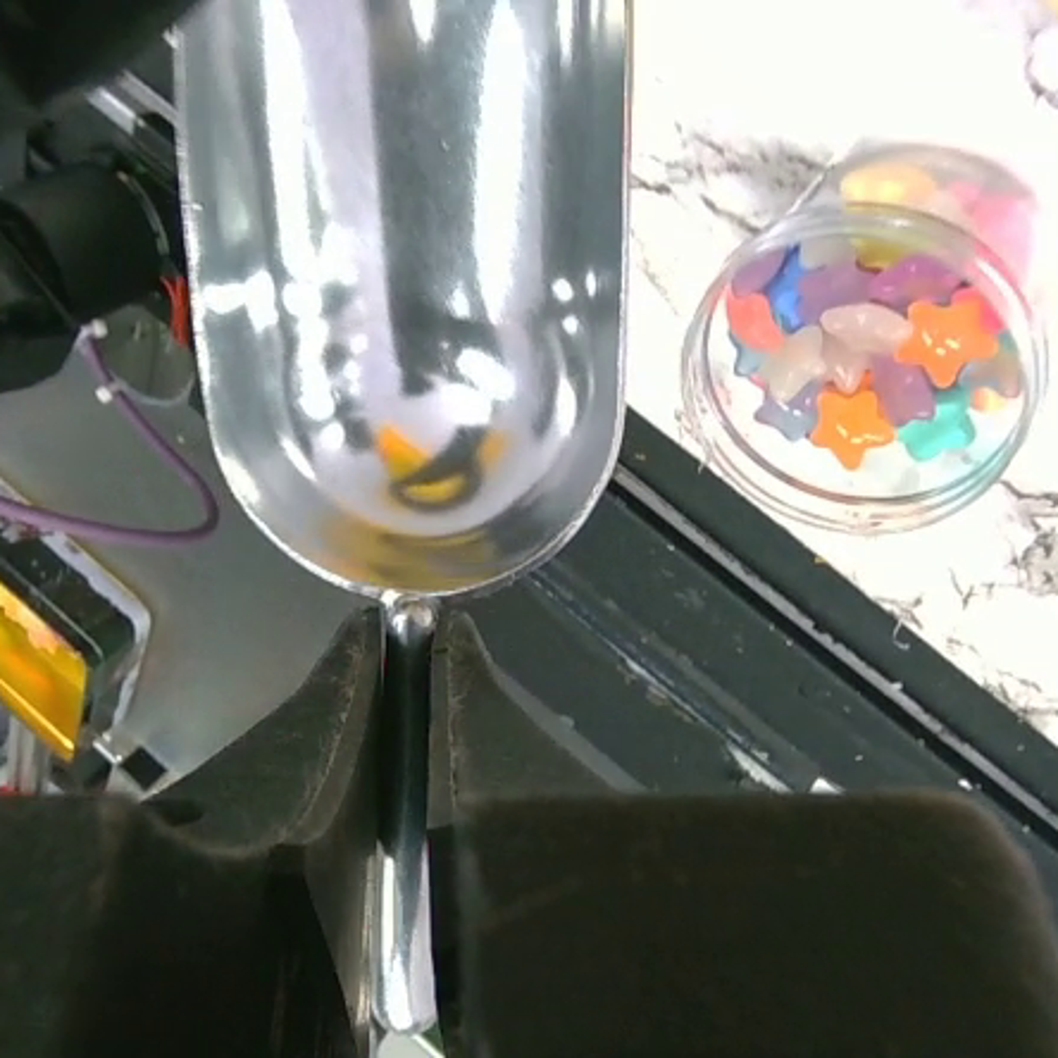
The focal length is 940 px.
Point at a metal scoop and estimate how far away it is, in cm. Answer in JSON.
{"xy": [401, 110], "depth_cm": 12.3}
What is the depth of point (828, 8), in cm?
23.9
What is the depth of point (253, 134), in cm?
12.5
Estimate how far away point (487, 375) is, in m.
0.132
